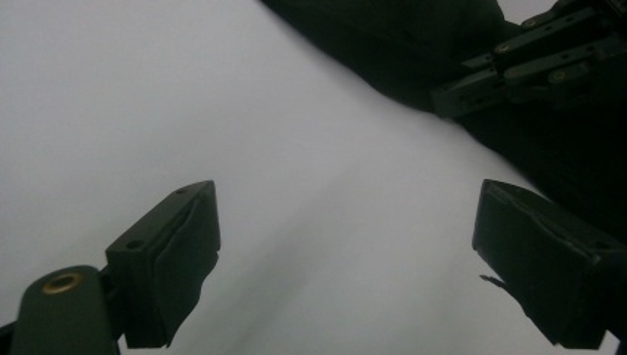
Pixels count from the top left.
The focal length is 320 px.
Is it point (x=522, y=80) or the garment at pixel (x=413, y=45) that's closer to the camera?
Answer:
Point (x=522, y=80)
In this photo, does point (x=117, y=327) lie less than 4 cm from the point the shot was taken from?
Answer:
No
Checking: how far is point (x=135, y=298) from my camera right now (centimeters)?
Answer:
Approximately 6.4 cm
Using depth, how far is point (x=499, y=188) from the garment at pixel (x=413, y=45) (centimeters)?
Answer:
Approximately 16.0 cm
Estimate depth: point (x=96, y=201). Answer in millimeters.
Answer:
Approximately 150 mm
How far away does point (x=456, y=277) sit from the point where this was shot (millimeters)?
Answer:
Approximately 160 mm
